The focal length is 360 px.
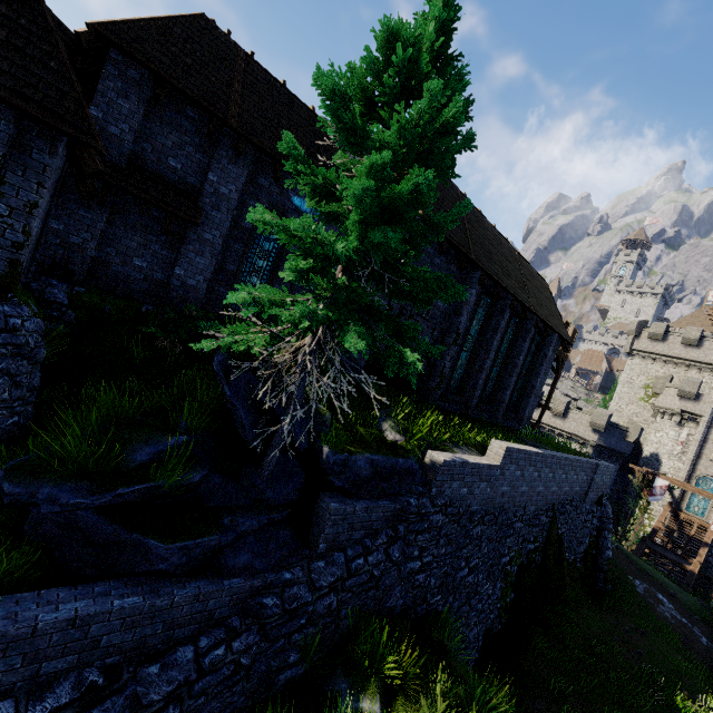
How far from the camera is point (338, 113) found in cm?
564

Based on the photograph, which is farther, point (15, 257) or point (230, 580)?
point (15, 257)

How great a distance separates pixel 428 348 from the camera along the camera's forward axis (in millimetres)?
7023

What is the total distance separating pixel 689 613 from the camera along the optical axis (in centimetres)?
2039

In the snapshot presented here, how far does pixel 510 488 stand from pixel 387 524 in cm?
571

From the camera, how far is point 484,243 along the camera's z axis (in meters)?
15.6

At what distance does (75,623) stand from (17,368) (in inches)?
184

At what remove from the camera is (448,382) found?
15414 mm

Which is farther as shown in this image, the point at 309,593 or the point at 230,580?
the point at 309,593

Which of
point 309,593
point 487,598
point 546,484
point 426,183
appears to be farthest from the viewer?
point 546,484

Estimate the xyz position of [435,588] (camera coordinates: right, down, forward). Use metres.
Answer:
(2.01, 5.94, 9.11)

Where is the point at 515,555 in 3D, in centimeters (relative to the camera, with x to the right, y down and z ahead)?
(560, 701, 1257)

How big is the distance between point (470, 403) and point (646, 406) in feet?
121

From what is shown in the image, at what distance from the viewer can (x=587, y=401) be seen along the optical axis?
67.3 meters

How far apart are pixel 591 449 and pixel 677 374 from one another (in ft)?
45.3

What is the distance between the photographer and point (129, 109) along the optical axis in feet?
29.9

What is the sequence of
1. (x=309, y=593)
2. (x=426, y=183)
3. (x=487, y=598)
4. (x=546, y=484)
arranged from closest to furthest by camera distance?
(x=426, y=183), (x=309, y=593), (x=487, y=598), (x=546, y=484)

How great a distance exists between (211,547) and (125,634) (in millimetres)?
1355

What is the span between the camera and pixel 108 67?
8688mm

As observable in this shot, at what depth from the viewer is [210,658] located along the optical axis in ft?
17.5

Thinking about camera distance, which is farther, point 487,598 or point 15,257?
point 487,598

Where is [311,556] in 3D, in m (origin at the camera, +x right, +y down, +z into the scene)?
(-0.85, 3.75, 6.69)

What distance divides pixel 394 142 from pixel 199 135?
25.1 feet
